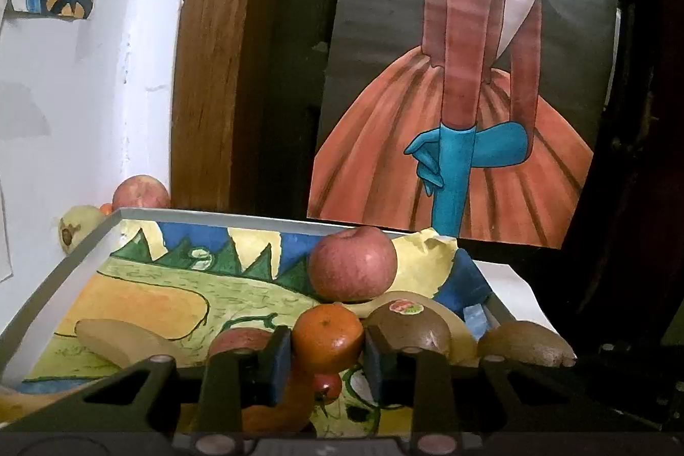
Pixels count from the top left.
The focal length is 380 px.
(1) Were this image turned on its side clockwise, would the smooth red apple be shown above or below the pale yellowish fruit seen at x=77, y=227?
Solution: Below
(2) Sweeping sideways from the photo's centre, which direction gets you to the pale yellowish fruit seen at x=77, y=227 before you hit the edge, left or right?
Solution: Left
